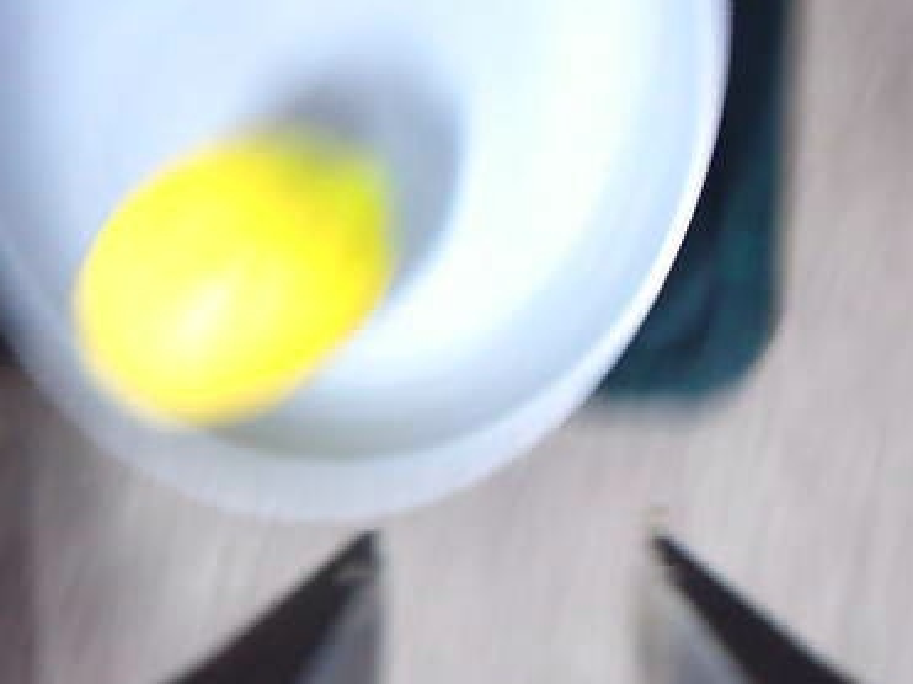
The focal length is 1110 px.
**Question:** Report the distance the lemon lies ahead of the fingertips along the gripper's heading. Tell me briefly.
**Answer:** The lemon: 0.110 m.

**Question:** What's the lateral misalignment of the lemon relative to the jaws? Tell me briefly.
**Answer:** Just about 0.055 m to the left.

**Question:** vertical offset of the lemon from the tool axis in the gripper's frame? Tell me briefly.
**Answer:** Estimate: 0.007 m up.

